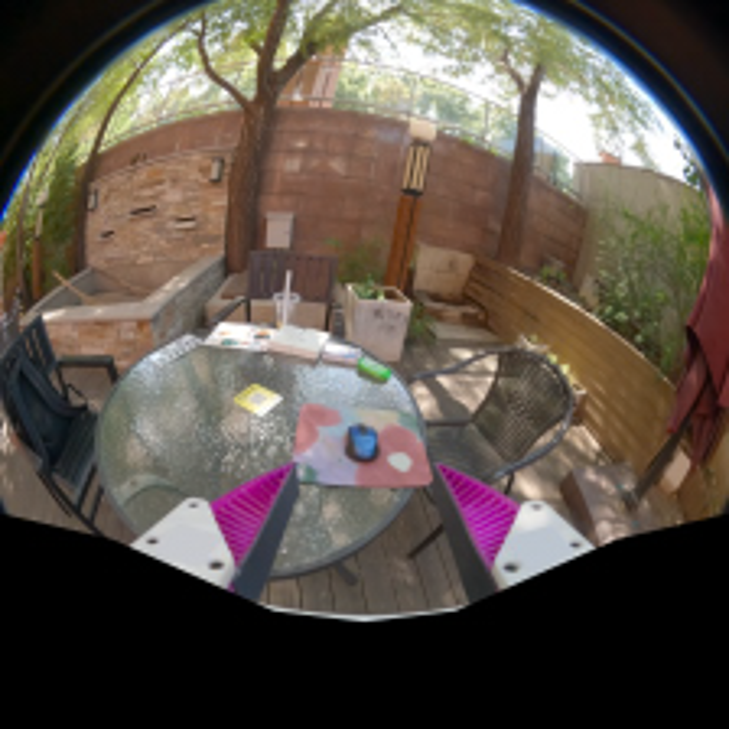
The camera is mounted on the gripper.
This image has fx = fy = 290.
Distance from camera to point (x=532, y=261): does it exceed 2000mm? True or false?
true
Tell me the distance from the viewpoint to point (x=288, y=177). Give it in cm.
In camera coordinates, point (x=288, y=177) has a depth of 283.6cm.
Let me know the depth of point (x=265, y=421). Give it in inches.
From the viewpoint of this photo, point (x=265, y=421) is 21.6in away.
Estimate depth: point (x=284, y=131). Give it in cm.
The camera sees point (x=284, y=131) at a depth of 247.5cm.
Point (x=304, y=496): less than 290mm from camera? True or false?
false
